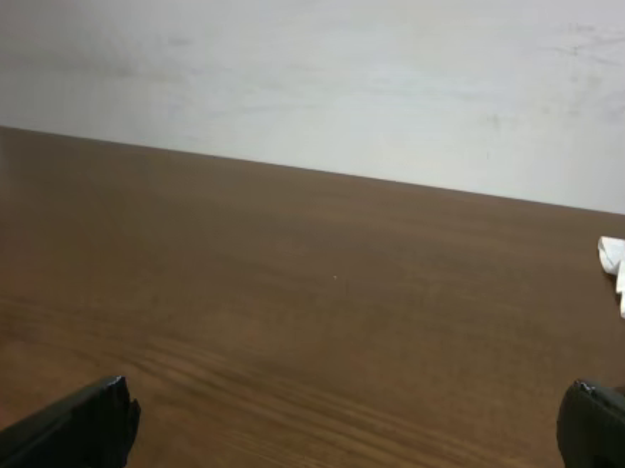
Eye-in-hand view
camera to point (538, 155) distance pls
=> 54.9cm
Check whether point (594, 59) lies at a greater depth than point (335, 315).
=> yes
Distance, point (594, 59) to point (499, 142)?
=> 13.6cm
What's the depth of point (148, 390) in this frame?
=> 33.0cm
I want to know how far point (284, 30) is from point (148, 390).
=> 48.1cm
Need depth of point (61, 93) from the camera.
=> 84.1cm
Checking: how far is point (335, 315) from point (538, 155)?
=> 34.5cm
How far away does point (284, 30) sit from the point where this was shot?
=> 61.5cm
